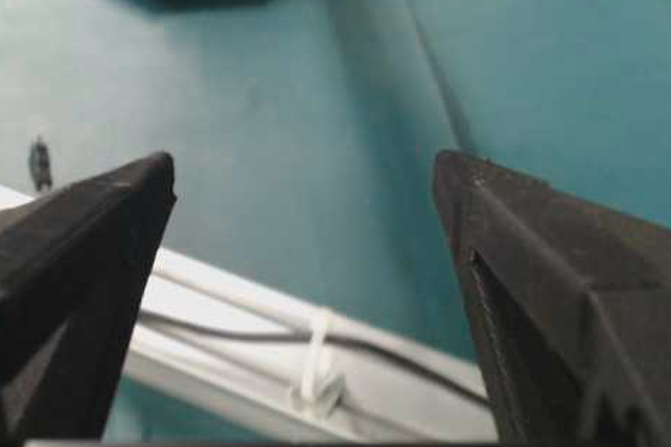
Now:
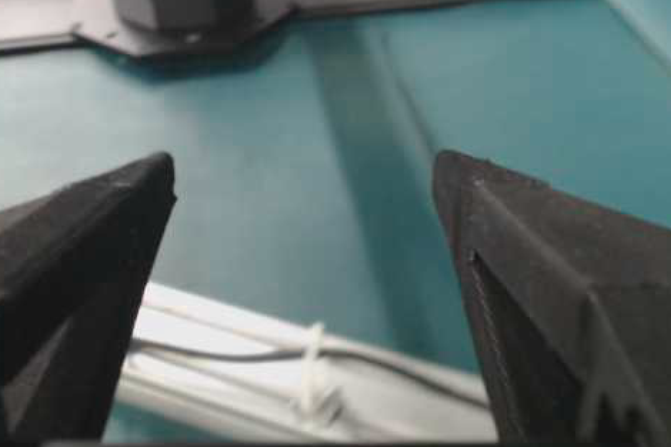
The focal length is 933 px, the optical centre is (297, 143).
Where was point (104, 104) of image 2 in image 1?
[103, 35]
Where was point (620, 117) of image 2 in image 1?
[654, 81]
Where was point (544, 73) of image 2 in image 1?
[575, 27]
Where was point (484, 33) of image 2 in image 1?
out of view
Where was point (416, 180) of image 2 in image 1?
[433, 140]
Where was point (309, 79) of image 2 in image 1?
[323, 18]
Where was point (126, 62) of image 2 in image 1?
out of view
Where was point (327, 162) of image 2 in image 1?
[340, 113]
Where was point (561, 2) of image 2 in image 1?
out of view
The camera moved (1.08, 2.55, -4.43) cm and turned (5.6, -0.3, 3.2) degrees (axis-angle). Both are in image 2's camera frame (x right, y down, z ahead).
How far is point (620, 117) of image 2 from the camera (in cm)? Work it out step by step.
Same point in image 1: (654, 81)
Lens distortion: small
Corrected for the turn = (654, 81) rotated by (-5.6, 0.3, -3.2) degrees = (657, 152)
Disparity in x = 657 - 620 = 37 px
Pixels from centre = 657 - 297 = 360 px
Depth = (focal length * move right - pixels from centre * move ahead) / disparity = (933 * 1.08 - 360 * (-4.43)) / 37 = (1007.64 - (-1594.8)) / 37 = 2602.44 / 37 = 70.3 cm
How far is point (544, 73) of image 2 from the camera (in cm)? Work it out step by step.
Same point in image 1: (575, 27)
Lens distortion: small
Corrected for the turn = (575, 27) rotated by (-5.6, 0.3, -3.2) degrees = (574, 103)
Disparity in x = 574 - 544 = 30 px
Pixels from centre = 574 - 297 = 277 px
Depth = (focal length * move right - pixels from centre * move ahead) / disparity = (933 * 1.08 - 277 * (-4.43)) / 30 = (1007.64 - (-1227.11)) / 30 = 2234.75 / 30 = 74.5 cm
